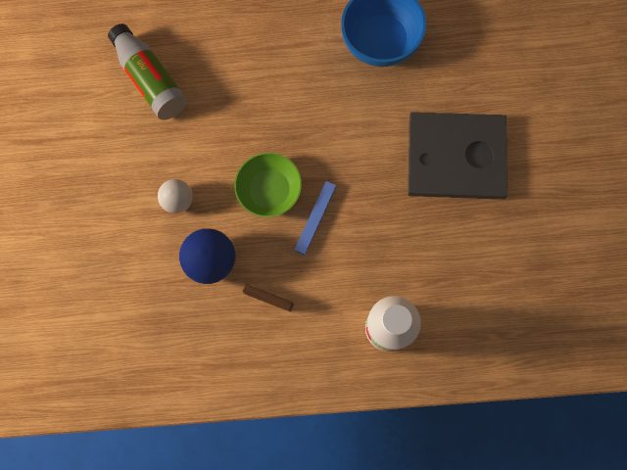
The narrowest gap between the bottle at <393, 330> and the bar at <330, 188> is 11 cm.
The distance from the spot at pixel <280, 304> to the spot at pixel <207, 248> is 11 cm.
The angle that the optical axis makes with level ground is 77 degrees.
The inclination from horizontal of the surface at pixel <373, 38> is 0 degrees.
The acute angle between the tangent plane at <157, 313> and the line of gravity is 90 degrees.
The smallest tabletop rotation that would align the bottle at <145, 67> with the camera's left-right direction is 54 degrees.
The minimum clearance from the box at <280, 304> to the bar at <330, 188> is 6 cm.
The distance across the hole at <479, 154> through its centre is 4 cm.
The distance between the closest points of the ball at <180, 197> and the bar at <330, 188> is 14 cm.
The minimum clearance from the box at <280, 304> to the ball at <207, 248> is 2 cm.
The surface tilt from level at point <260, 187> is 0 degrees.
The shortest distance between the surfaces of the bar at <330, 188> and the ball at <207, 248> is 7 cm.
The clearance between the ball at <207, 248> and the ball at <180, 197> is 4 cm.
